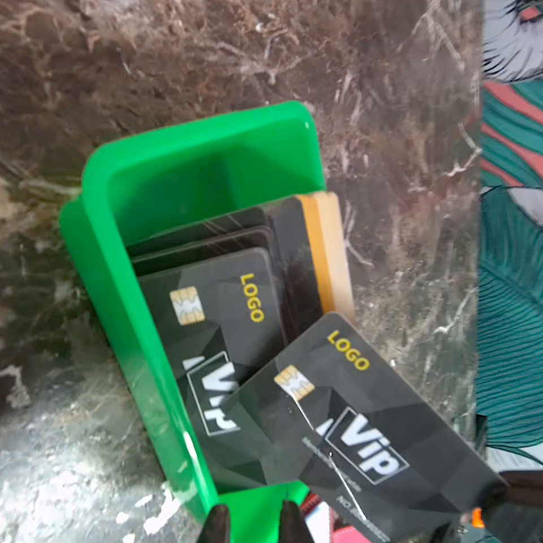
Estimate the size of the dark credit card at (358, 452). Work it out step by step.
True size ≈ 8.4 cm
Edge pixels: (270, 361), (432, 529)
Size in the image = √((432 - 270)² + (529 - 361)²) = 233 px
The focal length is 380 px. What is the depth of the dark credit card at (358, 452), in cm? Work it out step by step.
Distance = focal length × true size / size in the image = 380 × 8.4 / 233 = 13.7 cm
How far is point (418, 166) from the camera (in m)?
0.34
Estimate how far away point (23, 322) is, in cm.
10.9
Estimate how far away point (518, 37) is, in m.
0.53
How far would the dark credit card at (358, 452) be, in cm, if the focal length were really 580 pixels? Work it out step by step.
Distance = focal length × true size / size in the image = 580 × 8.4 / 233 = 20.9 cm
